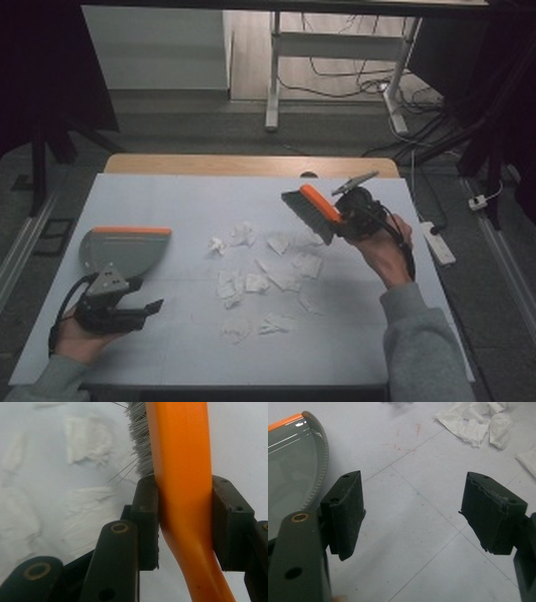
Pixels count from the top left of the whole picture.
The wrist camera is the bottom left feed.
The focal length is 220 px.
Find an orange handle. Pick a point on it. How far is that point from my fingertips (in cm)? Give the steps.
Where the fingertips would meet: pixel (180, 493), depth ≈ 11.2 cm
Orange handle: pixel (181, 461), depth ≈ 8.5 cm
Ahead = object depth − fingertip depth = 8.5 − 11.2 = -2.7 cm
Right of the fingertips ≈ -0.1 cm
Down from the fingertips ≈ -1.4 cm
Total distance = √(ahead² + right² + down²) = √((-2.7)² + (-0.1)² + (-1.4)²) = 3.0 cm
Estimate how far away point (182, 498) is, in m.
0.088
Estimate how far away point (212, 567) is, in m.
0.090
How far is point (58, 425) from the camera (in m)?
0.218
